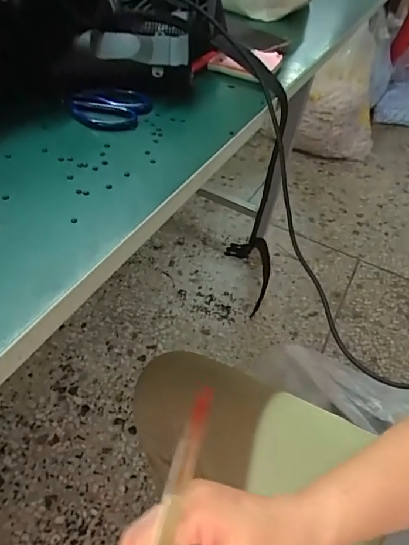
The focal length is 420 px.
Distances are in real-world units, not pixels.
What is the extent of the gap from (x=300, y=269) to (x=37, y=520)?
943 millimetres

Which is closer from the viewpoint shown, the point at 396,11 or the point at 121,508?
the point at 121,508

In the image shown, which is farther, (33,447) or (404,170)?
(404,170)

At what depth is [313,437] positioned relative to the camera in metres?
0.444

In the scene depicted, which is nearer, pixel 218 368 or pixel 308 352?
pixel 218 368

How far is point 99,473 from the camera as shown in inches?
33.71

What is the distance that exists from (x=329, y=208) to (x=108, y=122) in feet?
4.328

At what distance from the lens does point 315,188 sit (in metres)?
1.637

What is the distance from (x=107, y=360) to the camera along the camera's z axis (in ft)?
3.391

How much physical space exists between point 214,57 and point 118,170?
249 millimetres

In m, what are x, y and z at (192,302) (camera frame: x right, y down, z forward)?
(-0.034, 0.085, 1.197)

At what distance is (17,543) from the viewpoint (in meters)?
0.753

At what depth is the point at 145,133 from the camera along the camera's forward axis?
15.12 inches

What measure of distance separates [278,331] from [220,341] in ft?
0.576

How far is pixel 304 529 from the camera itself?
23.6 cm

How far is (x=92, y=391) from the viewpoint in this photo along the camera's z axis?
0.974 m

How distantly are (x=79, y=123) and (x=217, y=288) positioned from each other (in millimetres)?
895

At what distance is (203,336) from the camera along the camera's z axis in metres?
1.119

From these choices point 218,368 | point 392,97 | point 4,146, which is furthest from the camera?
point 392,97

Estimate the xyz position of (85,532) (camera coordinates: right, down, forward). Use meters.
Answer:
(-0.223, 0.485, 0.780)

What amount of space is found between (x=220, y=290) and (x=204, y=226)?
0.291m

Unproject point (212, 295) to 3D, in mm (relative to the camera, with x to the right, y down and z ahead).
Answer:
(23, 66, 1225)

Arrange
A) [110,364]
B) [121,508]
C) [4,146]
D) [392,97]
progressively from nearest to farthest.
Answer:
[4,146], [121,508], [110,364], [392,97]
